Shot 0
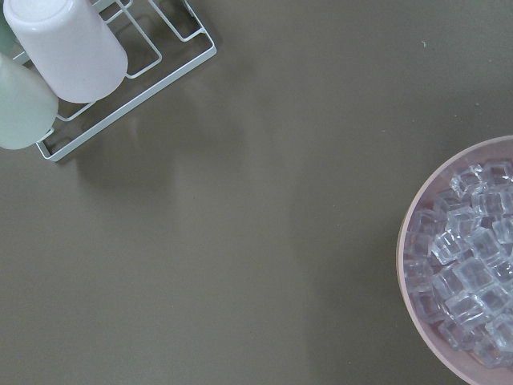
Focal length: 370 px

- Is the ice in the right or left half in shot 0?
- right
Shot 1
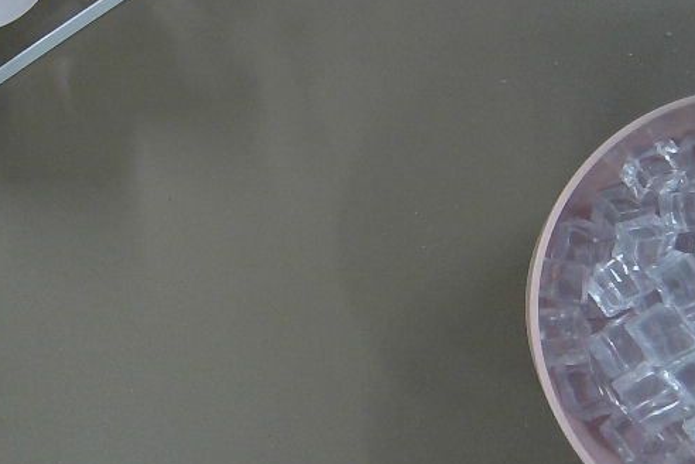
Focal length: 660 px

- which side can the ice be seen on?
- right
